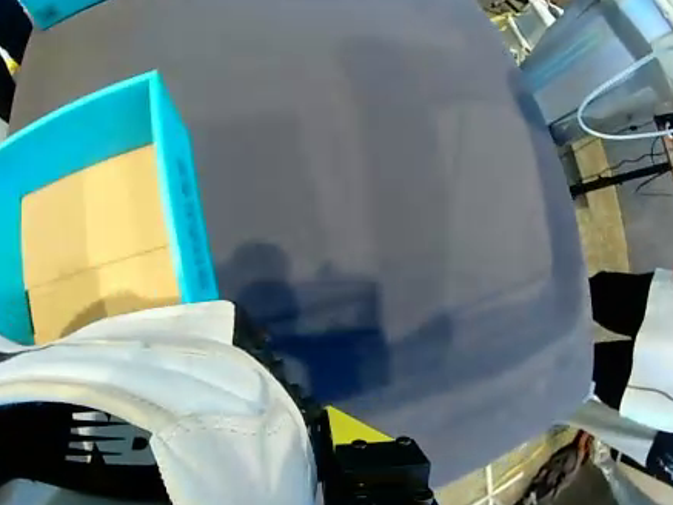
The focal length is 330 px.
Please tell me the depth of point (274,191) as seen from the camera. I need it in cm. 39.5
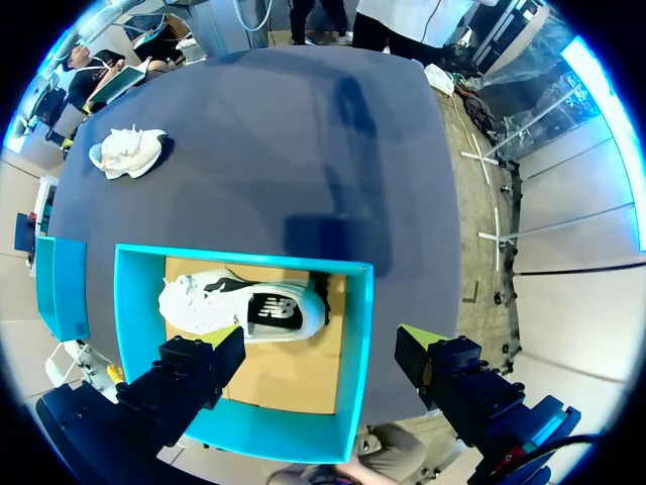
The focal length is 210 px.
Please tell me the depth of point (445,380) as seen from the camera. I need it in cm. 5.6
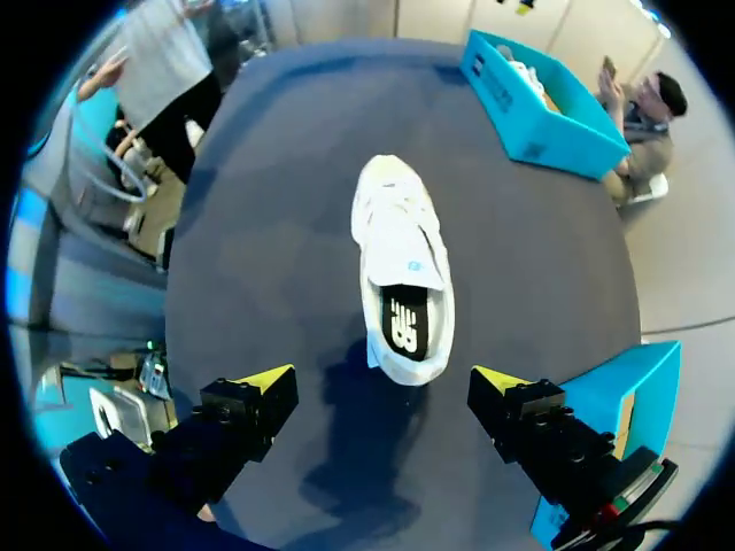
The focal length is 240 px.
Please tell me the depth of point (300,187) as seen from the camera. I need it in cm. 34.3
